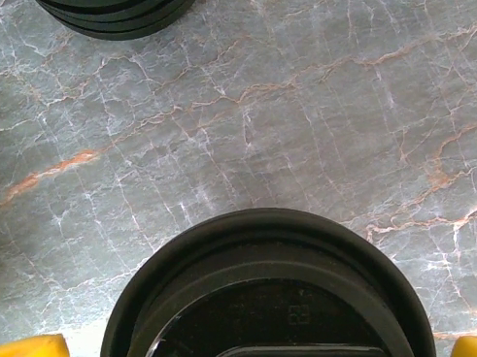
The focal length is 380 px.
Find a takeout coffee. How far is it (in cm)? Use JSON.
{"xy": [265, 312], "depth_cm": 8.4}
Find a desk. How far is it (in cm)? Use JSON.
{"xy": [353, 128], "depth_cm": 20.2}
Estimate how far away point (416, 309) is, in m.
0.097
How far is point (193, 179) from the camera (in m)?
0.203
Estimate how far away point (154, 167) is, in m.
0.203
